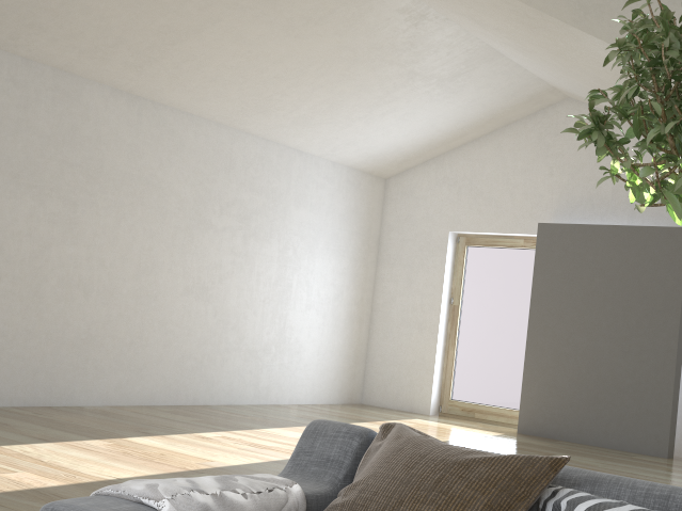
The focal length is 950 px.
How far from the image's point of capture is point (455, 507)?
6.50 ft

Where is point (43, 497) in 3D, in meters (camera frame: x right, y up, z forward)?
(-1.38, -1.13, 4.46)

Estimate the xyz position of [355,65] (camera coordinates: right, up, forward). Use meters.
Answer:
(0.14, 1.75, 8.77)

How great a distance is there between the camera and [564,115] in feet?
33.9

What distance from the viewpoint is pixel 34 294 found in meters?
7.84

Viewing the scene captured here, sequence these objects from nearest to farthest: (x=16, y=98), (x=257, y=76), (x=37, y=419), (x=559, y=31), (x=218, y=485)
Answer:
(x=218, y=485) → (x=559, y=31) → (x=37, y=419) → (x=16, y=98) → (x=257, y=76)

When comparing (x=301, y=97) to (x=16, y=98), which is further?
(x=301, y=97)

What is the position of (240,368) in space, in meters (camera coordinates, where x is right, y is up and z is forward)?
(-1.03, -1.17, 9.79)

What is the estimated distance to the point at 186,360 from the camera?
9.19m

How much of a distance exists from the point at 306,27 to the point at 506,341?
14.7 ft

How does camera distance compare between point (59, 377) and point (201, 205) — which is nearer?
point (59, 377)

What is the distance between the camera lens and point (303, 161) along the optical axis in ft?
34.2

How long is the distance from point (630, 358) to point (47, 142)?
5.76m

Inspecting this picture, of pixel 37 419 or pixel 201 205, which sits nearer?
pixel 37 419

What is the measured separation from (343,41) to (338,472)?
20.9 ft

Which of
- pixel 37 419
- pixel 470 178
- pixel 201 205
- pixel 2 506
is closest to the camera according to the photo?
pixel 2 506

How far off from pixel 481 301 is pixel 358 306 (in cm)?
150

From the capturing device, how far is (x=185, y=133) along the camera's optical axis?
29.7 feet

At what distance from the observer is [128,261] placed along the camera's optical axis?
8590 mm

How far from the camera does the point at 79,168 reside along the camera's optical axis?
8137 millimetres

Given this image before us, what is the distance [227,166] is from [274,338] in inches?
76.3

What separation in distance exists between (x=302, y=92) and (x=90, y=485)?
5123 mm

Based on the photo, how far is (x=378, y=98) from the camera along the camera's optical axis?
9.51 m
